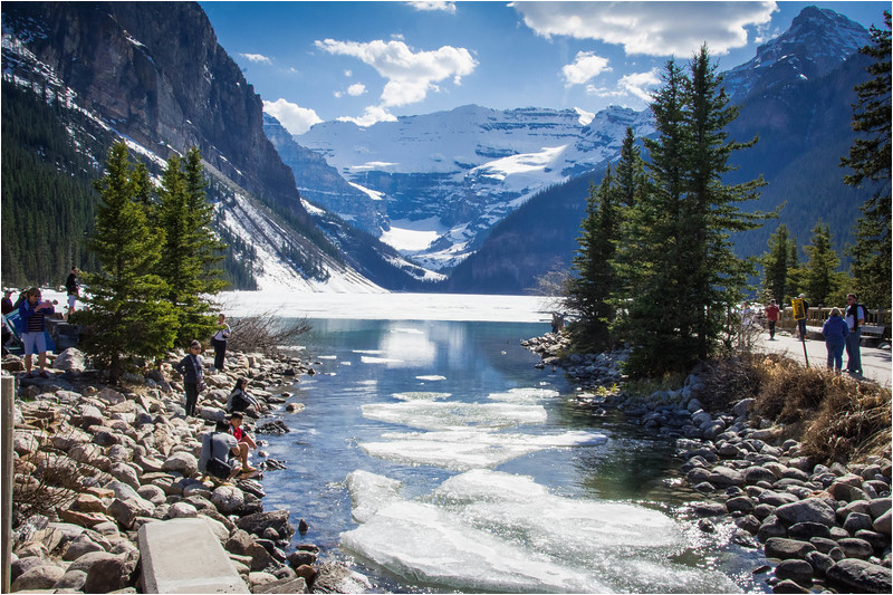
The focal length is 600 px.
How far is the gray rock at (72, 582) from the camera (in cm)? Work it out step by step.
Opposite edges: (54, 584), (84, 584)
Physical size ≈ 34.7 cm
Apparent size = 84 − 54 = 30 px
Distance = focal length × physical size ÷ apparent size = 600 × 34.7 ÷ 30 = 694.0 cm
